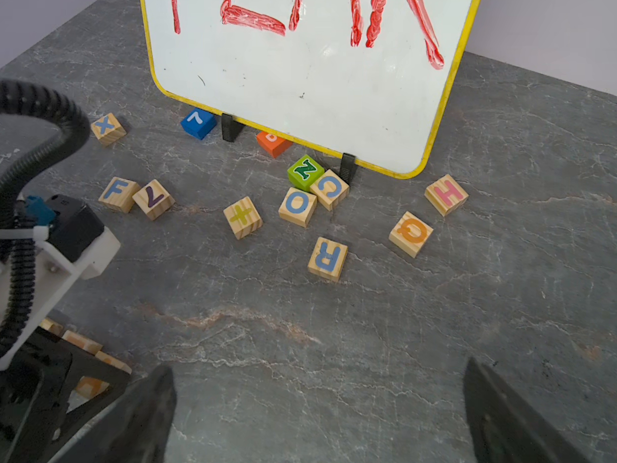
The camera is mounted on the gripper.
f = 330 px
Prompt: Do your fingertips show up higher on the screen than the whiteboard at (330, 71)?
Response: No.

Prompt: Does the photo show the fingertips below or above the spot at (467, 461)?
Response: In the photo, the fingertips are above the spot at (467, 461).

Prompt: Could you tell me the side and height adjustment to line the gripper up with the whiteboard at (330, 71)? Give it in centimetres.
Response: 1.0 cm right and 4.4 cm up in the gripper's own frame.

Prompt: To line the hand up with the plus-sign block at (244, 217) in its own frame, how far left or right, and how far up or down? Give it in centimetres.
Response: The sideways and vertical offset from the gripper's axis to the plus-sign block at (244, 217) is 7.6 cm left and 8.0 cm down.

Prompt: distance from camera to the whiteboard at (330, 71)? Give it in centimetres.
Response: 32.4 cm.

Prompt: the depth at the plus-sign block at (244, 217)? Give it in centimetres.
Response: Maybe 33.7 cm.

